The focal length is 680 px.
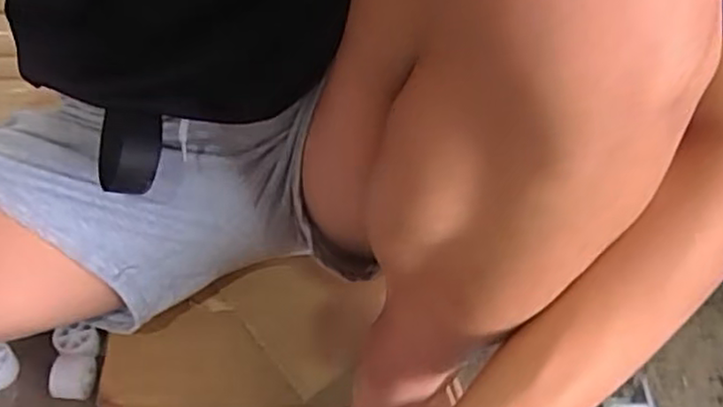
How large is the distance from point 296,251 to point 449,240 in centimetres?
25.9

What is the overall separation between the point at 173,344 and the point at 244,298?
0.074 meters

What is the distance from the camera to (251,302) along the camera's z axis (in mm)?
604

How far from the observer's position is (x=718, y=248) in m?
0.325

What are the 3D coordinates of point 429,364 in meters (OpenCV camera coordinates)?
(0.041, 0.096, 0.413)

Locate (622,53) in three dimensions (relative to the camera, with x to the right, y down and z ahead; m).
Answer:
(0.078, -0.045, 0.202)

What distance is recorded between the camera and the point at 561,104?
0.214 m

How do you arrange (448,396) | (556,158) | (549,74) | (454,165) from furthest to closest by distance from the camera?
(448,396)
(454,165)
(556,158)
(549,74)

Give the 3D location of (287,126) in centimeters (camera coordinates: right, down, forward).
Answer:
(-5.1, -5.3, 45.9)

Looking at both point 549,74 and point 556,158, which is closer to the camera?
point 549,74

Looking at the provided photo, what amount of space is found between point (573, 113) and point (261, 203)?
0.312 m

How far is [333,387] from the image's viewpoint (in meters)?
0.573

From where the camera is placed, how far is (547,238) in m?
0.284

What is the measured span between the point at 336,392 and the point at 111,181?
25.8cm

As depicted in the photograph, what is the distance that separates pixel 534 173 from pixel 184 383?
16.90 inches

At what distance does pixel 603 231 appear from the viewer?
29.0cm

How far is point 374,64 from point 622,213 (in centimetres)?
12.1

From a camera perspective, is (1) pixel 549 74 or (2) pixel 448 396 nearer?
(1) pixel 549 74

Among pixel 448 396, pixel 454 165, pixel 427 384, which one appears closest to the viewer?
pixel 454 165

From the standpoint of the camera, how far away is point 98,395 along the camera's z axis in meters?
0.561

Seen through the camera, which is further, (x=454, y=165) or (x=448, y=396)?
(x=448, y=396)

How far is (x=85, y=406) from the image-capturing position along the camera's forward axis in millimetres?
568

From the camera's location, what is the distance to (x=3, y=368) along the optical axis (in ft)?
1.853
